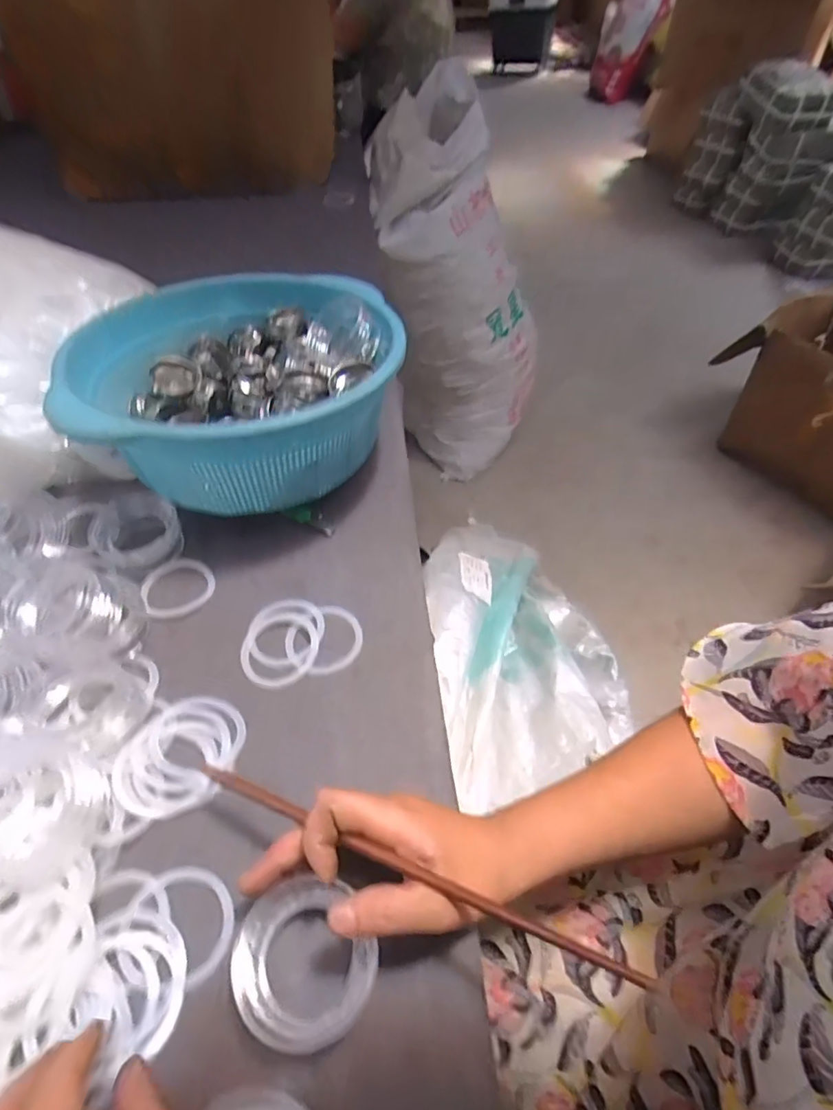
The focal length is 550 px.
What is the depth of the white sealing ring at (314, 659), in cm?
41.7
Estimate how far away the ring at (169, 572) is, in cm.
44.5
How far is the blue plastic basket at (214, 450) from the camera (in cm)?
50.1
